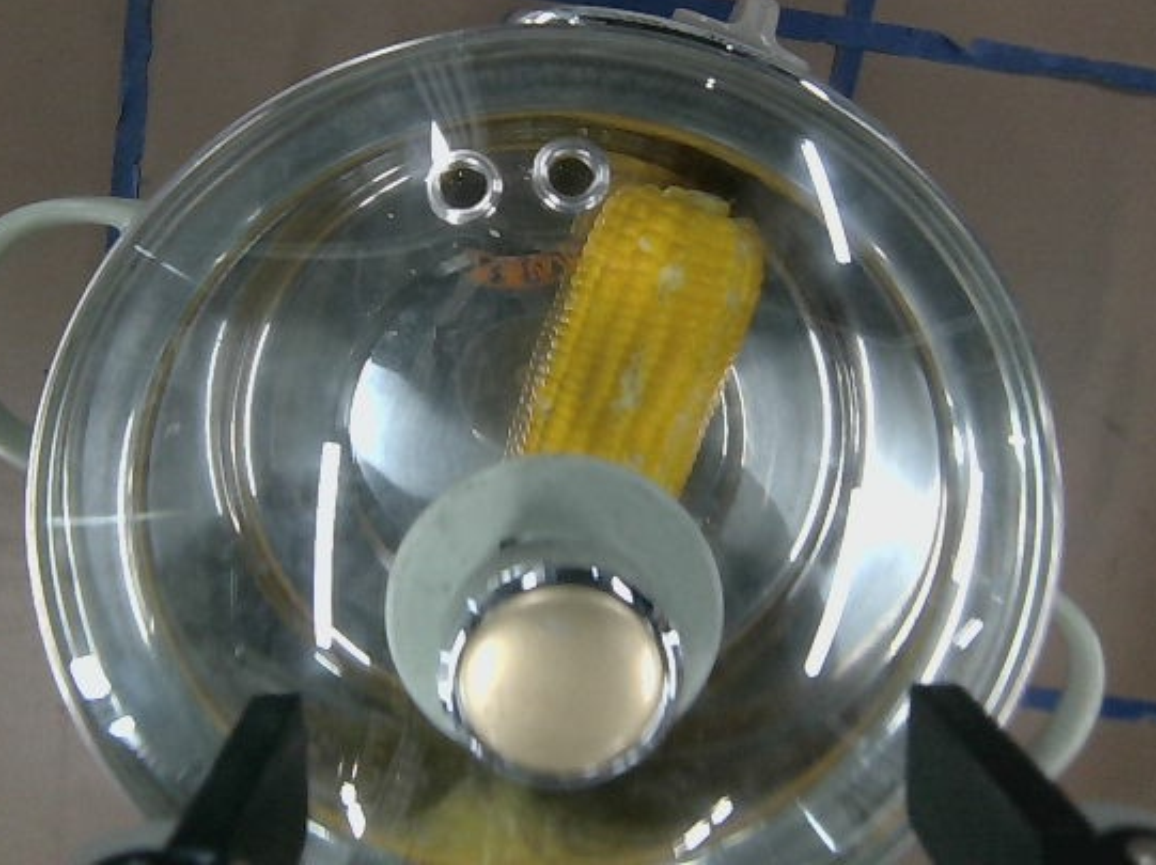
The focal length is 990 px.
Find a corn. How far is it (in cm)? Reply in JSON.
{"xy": [657, 304], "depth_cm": 26.1}
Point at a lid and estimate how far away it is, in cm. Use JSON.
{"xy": [323, 332], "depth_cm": 30.7}
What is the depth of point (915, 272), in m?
0.234
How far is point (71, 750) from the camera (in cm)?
39.4
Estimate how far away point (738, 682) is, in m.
0.310
